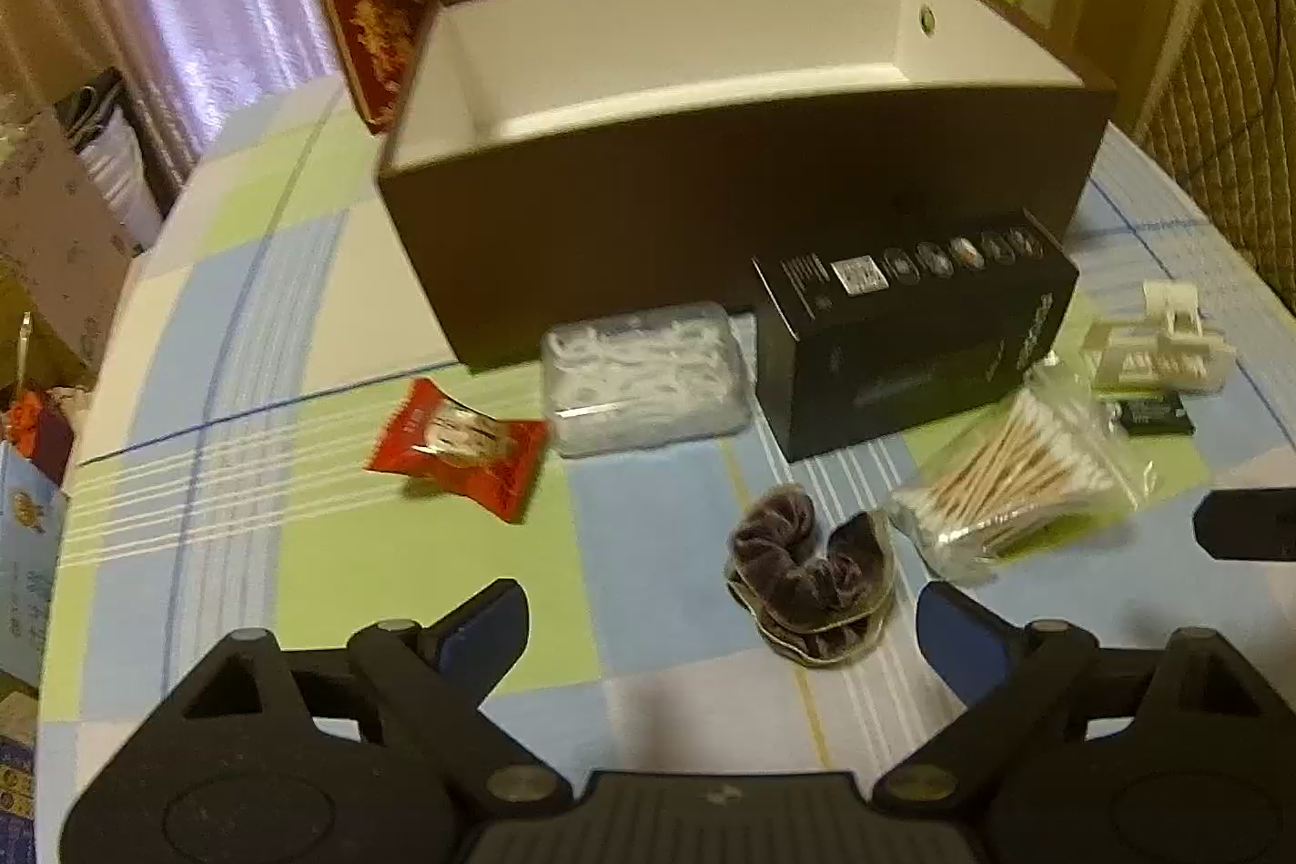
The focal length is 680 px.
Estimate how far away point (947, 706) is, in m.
0.22
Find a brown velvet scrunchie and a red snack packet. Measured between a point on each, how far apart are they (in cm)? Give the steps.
Brown velvet scrunchie: at (821, 612), depth ~ 21.8 cm
Red snack packet: at (478, 455), depth ~ 26.7 cm
Gap across the image ~ 14.2 cm
Depth gap = 26.7 - 21.8 = 4.9 cm
Total distance = sqrt(gap across the image**2 + depth gap**2) = sqrt(14.2**2 + 4.9**2) = 15.0 cm
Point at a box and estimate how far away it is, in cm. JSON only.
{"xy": [882, 332], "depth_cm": 23.6}
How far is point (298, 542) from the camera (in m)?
0.27
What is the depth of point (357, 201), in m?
0.41
